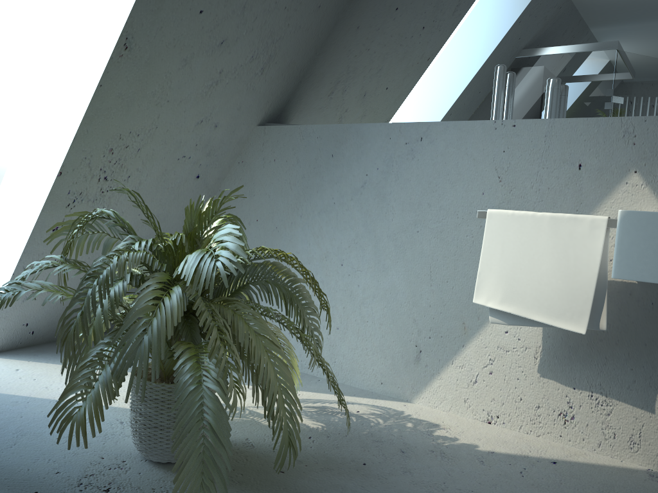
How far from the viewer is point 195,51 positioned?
7.77ft

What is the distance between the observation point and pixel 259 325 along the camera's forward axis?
1654 millimetres

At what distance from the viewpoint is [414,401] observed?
251cm

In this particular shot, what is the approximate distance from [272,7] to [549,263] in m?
1.57

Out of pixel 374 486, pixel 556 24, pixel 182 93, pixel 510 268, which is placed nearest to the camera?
pixel 374 486

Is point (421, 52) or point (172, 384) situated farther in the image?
point (421, 52)

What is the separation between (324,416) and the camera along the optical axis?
2.29 m

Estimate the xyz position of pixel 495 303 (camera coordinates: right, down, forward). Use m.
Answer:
(0.61, 0.21, 2.07)

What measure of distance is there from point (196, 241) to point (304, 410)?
0.95 meters

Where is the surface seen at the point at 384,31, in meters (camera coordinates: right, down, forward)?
(0.26, -1.01, 2.66)

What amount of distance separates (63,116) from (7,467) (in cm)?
134

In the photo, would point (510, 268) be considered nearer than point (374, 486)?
No

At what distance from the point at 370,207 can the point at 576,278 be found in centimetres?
98

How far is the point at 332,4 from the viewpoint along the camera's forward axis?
106 inches

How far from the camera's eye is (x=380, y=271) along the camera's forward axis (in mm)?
2581

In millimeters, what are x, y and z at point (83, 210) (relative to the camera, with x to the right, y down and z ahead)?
(-1112, -165, 2584)

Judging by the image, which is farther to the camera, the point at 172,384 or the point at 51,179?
the point at 51,179

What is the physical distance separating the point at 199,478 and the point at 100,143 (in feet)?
5.24

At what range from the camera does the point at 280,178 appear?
2885 millimetres

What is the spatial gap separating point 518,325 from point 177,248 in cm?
124

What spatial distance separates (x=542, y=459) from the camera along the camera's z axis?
79.5 inches

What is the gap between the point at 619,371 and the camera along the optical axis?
2.05 m

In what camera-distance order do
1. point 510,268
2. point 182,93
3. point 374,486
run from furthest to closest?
point 182,93 > point 510,268 > point 374,486
